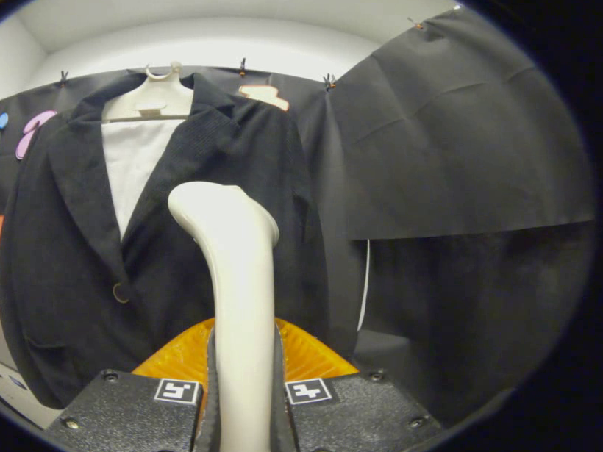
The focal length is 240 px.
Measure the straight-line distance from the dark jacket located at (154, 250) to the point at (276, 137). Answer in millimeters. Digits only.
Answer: 204
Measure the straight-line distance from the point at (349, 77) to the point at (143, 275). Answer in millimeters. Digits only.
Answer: 967
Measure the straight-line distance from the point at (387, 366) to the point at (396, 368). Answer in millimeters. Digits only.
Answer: 42
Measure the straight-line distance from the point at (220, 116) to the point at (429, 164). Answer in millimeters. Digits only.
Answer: 517
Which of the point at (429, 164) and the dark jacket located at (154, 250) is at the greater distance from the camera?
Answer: point at (429, 164)
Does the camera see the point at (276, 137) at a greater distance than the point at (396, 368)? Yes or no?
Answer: No
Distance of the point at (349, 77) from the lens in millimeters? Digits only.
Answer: 729
